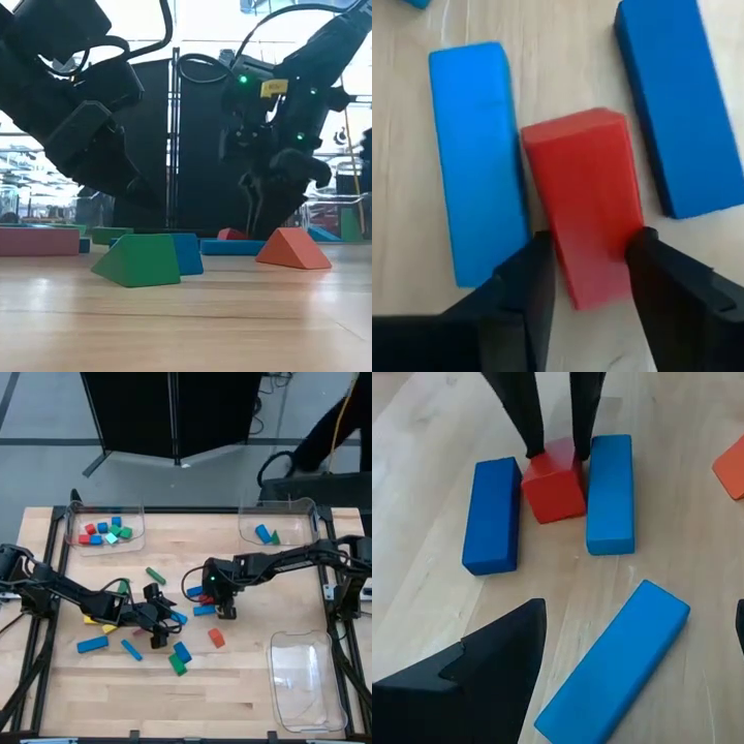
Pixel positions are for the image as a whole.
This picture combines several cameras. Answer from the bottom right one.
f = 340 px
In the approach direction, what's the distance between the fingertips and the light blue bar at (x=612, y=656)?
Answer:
0.7 in
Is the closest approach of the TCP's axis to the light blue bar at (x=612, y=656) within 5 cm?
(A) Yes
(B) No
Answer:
A
